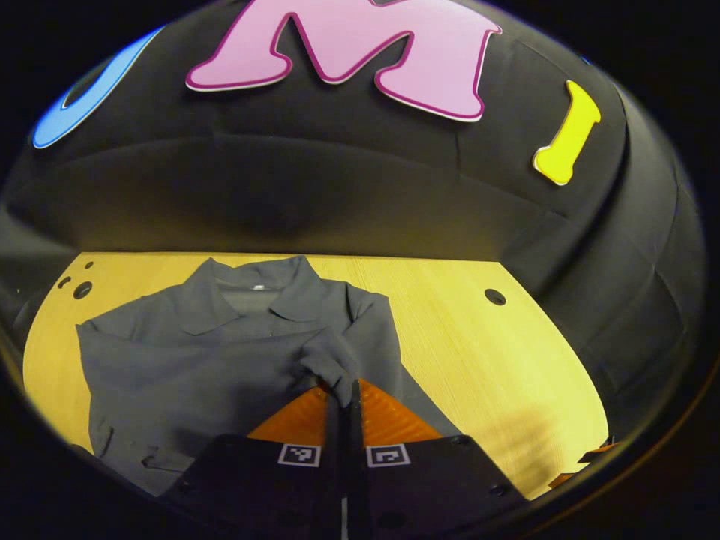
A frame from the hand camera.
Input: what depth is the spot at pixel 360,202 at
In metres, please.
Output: about 0.328 metres
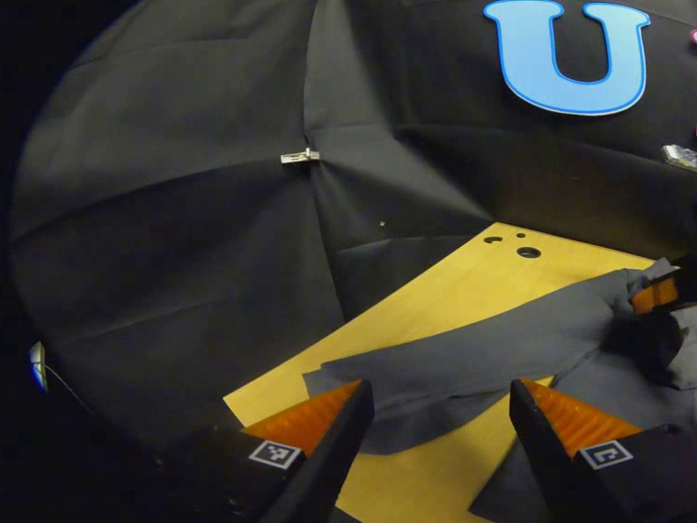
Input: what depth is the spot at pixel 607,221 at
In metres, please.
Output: about 0.439 metres
